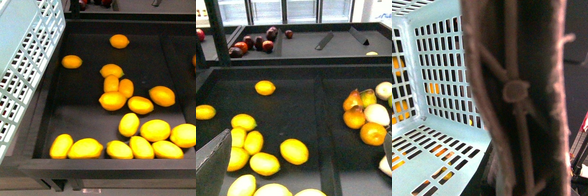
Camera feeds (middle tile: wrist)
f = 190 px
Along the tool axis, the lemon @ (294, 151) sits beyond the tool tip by 29 cm.
